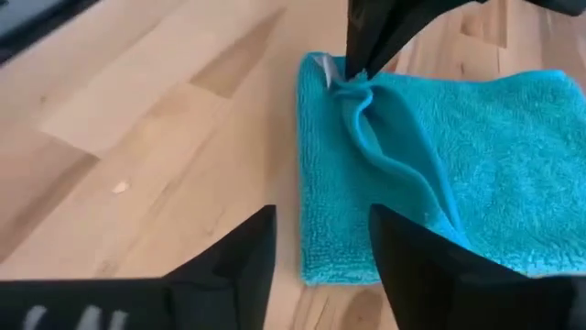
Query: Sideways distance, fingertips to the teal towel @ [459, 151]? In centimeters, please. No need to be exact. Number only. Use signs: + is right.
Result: 9
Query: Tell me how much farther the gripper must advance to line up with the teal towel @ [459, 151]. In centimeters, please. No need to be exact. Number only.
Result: 8
